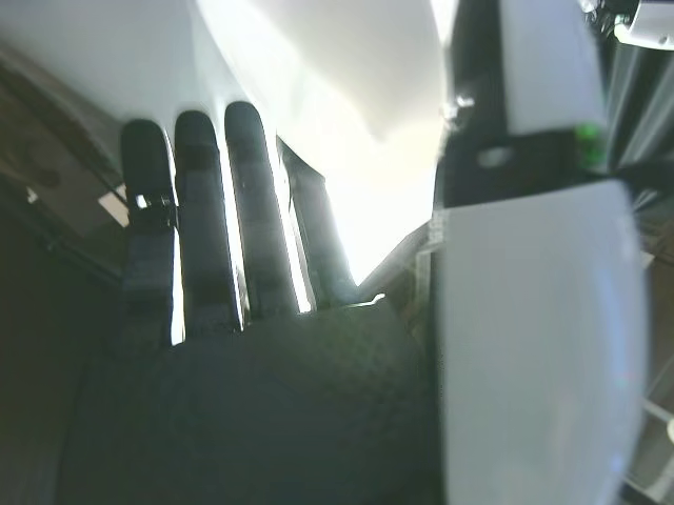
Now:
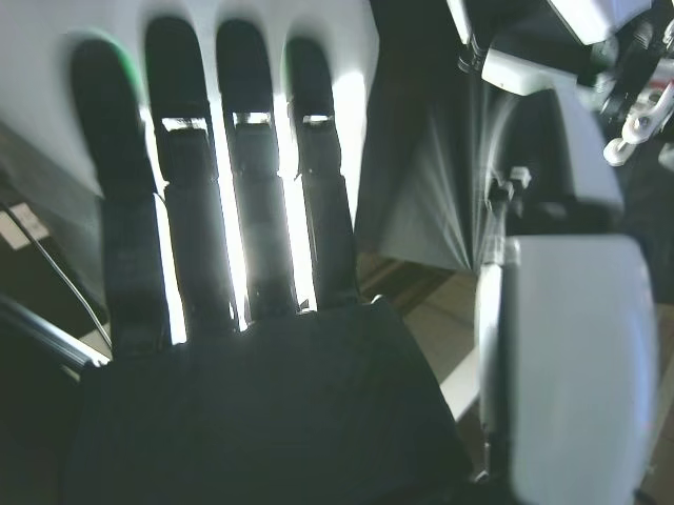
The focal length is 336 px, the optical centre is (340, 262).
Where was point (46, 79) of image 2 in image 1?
[139, 79]
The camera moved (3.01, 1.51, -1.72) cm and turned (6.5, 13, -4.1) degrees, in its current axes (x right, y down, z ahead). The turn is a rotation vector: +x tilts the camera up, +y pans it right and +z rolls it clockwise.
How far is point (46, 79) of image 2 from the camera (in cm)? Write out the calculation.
Match in image 1: (139, 79)
Lens distortion: too large to triangulate
Depth ≈ 38.9 cm
